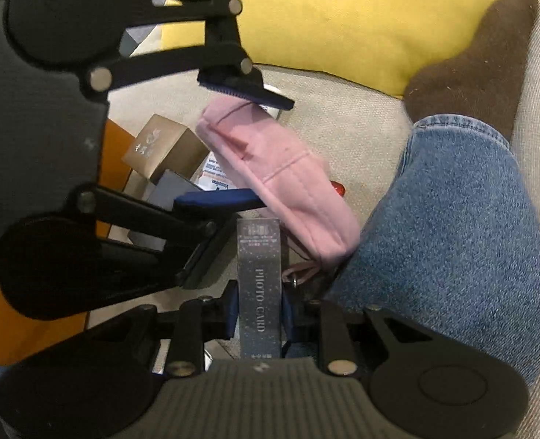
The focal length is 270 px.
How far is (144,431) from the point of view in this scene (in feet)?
0.11

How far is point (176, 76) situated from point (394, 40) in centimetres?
28.0

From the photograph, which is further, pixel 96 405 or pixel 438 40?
pixel 438 40

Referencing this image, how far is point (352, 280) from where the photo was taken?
13.2cm

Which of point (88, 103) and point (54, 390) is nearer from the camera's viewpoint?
point (54, 390)

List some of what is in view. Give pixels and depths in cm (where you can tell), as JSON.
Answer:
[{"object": "grey box", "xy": [172, 193]}, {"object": "dark photo card box", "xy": [260, 270], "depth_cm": 12.9}, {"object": "orange box", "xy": [113, 153], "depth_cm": 25.5}, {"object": "brown carton", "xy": [164, 145], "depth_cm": 21.7}]

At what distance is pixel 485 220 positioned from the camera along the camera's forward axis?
4.18 inches

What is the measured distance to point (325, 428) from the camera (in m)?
0.04

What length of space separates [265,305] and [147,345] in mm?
65

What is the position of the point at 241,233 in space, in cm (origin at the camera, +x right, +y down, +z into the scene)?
(-1.4, 0.7, 13.4)

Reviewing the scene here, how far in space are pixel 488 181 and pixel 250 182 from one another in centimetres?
13.1

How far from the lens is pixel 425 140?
0.15 m

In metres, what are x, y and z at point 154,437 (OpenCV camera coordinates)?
(-0.019, 0.036, 0.032)

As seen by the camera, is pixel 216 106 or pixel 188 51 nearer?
pixel 188 51

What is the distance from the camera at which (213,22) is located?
0.09 meters

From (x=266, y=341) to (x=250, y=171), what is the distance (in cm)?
8.4

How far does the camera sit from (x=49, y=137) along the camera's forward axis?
0.06 meters

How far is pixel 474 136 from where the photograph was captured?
5.09 inches
